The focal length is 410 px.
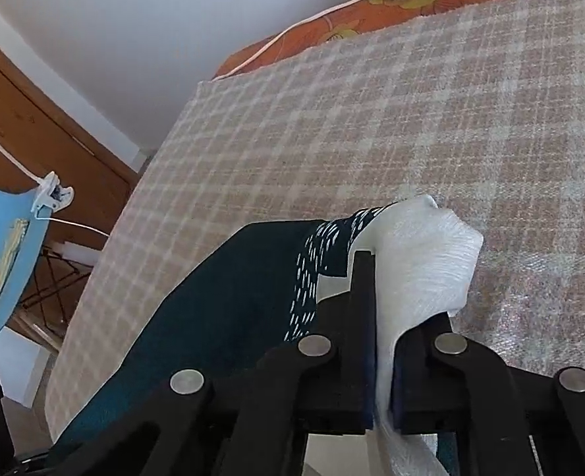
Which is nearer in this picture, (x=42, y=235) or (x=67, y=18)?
(x=42, y=235)

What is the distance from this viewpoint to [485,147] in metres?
0.209

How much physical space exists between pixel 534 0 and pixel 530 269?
0.213m

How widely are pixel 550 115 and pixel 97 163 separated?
175.4 cm

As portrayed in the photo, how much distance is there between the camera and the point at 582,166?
0.162 meters

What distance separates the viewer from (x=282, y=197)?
0.320 metres

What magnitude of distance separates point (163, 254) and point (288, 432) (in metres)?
0.379

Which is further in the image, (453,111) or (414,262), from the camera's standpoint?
(453,111)

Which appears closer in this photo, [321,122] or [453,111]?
[453,111]

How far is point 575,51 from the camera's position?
0.187m

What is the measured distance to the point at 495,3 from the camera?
0.831 ft

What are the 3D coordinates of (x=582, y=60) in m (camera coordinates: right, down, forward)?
(0.172, -0.102, 0.182)

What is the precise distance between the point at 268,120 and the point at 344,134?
12.2 centimetres

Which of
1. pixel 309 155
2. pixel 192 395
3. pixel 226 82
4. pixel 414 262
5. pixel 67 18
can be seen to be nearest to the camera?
pixel 192 395

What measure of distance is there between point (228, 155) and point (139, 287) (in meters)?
0.176

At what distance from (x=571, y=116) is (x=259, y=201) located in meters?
0.243

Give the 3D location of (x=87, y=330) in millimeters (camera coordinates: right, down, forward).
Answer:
(-277, 133, 488)

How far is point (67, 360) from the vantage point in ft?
1.630

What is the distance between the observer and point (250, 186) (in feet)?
1.178

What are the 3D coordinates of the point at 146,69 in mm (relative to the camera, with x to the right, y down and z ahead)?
(-418, -433, 1000)

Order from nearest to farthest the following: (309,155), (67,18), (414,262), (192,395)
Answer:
(192,395) → (414,262) → (309,155) → (67,18)

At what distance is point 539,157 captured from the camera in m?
0.182

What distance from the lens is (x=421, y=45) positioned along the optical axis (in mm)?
290
